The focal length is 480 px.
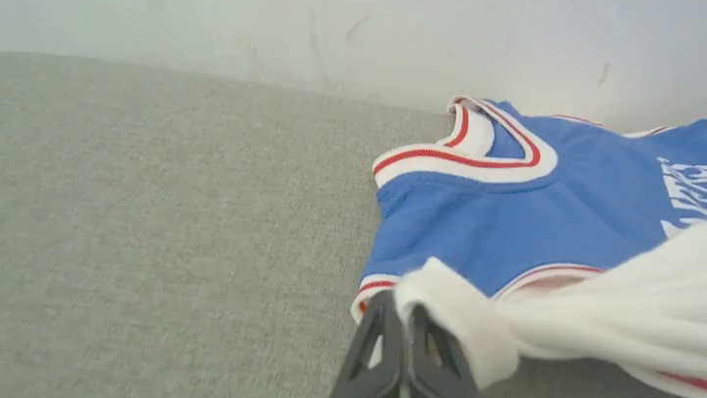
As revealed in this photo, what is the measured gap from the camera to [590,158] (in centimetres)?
28.2

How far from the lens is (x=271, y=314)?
0.582 feet

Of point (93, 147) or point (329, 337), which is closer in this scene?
point (329, 337)

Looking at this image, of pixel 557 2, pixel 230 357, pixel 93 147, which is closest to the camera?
pixel 230 357

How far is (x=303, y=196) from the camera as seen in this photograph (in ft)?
0.773

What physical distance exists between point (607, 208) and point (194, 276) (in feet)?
0.634

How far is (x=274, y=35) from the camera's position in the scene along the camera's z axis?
0.486 metres

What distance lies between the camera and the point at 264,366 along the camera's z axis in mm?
161

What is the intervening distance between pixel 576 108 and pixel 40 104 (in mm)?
427

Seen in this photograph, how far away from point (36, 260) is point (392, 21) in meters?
0.351

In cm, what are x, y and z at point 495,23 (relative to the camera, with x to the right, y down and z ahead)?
(12.6, -15.8, 43.0)

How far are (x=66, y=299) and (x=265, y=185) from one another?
9.4 cm

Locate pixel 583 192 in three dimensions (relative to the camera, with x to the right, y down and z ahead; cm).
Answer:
(12.2, -0.4, 24.5)

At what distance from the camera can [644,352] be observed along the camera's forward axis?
0.128m

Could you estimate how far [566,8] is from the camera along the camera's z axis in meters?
0.407

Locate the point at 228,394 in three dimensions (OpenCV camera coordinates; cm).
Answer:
(-3.9, 6.1, 15.3)

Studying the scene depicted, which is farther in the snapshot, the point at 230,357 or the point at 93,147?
the point at 93,147

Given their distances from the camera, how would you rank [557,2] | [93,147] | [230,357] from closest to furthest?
[230,357] → [93,147] → [557,2]

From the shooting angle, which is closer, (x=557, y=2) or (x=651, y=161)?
(x=651, y=161)

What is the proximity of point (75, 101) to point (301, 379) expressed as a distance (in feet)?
0.769

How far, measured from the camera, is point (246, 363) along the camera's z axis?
0.531 ft

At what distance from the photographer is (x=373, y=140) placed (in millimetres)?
285

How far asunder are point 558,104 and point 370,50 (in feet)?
0.625
